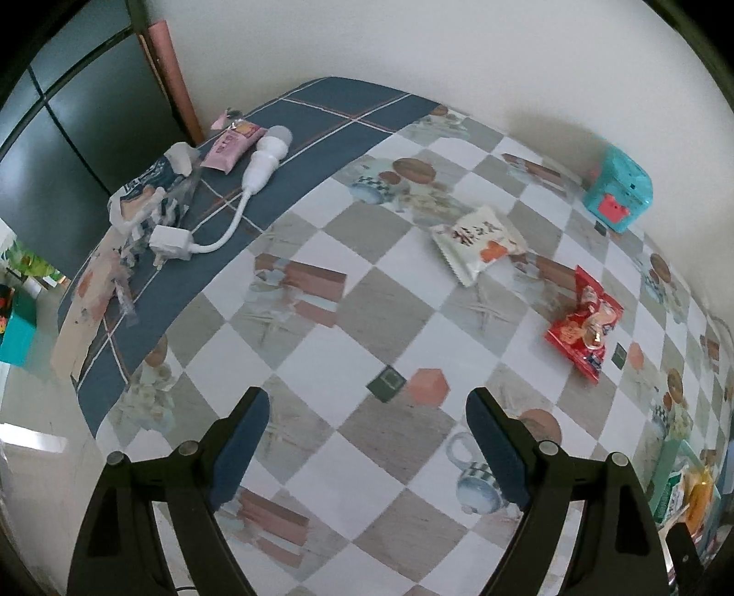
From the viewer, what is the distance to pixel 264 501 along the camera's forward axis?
0.170 metres

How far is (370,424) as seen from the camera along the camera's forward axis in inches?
7.58

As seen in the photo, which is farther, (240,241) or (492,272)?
(240,241)

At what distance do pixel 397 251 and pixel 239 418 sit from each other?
0.658ft

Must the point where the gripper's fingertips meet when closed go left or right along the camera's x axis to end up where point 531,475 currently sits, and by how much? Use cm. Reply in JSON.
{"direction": "right", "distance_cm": 4.6}

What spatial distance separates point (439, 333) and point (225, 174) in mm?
331

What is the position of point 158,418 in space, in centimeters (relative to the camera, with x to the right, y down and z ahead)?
(-18.9, 9.5, 19.3)

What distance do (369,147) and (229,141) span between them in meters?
0.187

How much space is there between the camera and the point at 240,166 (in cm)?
31.1

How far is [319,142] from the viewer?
0.320 meters

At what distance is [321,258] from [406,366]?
0.120m

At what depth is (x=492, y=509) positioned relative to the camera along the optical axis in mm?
160

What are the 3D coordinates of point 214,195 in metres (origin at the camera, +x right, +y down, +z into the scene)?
(-0.189, -0.149, 0.292)

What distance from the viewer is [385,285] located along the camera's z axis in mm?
234

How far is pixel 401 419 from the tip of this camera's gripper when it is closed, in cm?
7.9

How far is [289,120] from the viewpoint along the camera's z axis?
35.5 cm

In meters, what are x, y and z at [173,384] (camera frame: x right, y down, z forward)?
(-0.173, 0.063, 0.205)

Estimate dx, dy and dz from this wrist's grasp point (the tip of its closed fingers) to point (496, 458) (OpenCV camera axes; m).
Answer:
(0.044, 0.013, -0.053)

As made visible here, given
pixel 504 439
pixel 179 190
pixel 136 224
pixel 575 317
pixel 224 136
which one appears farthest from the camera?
pixel 224 136

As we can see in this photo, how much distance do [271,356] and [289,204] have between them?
16.3 cm

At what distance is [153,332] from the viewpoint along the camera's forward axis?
0.739 ft

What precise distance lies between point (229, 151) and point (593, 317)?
0.436 meters

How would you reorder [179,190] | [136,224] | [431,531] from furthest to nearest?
[179,190] > [136,224] > [431,531]

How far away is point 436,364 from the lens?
0.208 m

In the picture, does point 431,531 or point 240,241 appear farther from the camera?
point 240,241

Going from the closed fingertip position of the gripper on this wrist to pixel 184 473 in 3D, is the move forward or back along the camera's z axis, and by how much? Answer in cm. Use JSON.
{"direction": "back", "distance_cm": 7.4}

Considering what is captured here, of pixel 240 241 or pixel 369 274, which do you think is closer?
pixel 369 274
